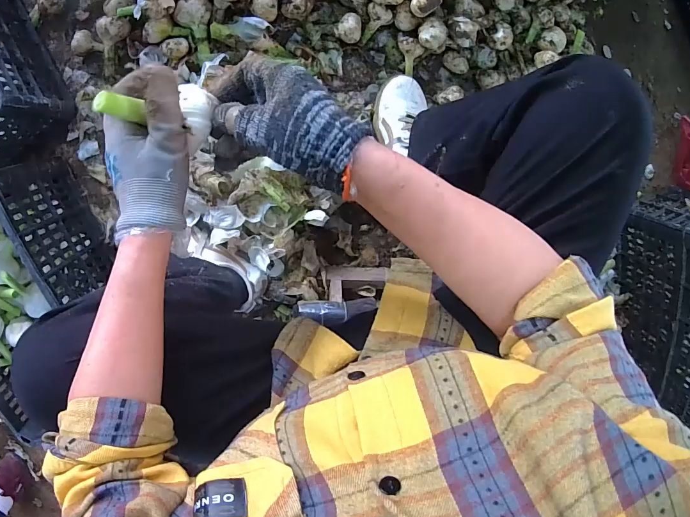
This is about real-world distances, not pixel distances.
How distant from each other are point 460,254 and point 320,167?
0.363ft

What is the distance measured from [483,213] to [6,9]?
84.9cm

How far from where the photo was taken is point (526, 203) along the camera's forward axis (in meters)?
0.341

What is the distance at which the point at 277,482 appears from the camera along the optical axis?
203mm

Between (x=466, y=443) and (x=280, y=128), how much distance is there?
22.2cm

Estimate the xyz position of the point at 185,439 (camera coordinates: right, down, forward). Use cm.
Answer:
(-13.5, 16.4, 30.4)

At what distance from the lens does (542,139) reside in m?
0.319

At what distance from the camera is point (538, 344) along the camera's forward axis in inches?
9.64

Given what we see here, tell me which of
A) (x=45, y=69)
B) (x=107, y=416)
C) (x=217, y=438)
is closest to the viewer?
(x=107, y=416)

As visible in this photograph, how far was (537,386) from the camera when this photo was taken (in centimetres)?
19.2

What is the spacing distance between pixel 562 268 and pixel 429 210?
0.353 ft

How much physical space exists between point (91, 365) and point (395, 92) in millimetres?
573

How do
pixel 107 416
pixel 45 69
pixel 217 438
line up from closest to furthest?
pixel 107 416, pixel 217 438, pixel 45 69

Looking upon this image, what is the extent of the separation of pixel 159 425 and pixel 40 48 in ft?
2.339

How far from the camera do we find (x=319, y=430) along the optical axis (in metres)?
0.236

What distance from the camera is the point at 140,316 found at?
0.843ft

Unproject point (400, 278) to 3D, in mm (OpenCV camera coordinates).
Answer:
(56, 19, 395)

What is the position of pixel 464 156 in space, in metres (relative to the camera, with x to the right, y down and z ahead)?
(0.142, -0.115, 0.433)

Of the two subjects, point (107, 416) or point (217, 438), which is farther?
point (217, 438)

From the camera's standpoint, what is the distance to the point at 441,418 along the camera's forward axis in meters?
0.214

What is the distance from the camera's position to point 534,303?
0.247 m

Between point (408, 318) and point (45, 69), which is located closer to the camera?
point (408, 318)

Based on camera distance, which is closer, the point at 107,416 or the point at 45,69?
the point at 107,416
